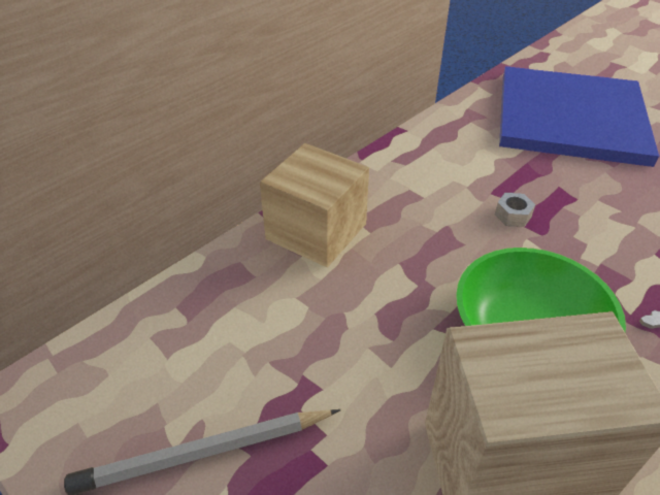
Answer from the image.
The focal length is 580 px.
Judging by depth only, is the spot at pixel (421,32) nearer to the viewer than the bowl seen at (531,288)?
no
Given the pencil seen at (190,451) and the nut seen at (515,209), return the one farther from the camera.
the nut
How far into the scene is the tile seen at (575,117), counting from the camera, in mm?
417 mm
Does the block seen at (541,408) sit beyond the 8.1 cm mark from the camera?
yes
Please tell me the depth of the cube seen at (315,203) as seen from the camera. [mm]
297 mm
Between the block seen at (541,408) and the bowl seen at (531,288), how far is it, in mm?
132 mm
